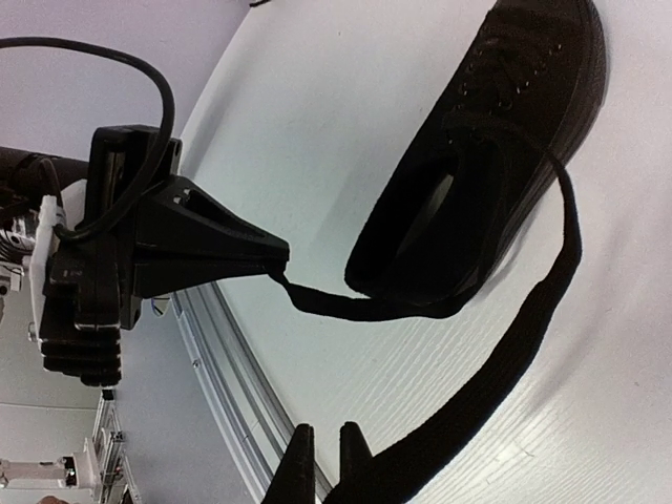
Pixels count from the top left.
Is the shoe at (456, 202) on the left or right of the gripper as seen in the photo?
Going by the photo, right.
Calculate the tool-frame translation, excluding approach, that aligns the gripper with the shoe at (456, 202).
It's 6.4 centimetres to the right and 3.2 centimetres up in the gripper's frame.
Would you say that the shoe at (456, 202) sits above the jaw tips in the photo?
Yes.
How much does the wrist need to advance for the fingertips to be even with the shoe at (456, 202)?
Approximately 10.9 centimetres.
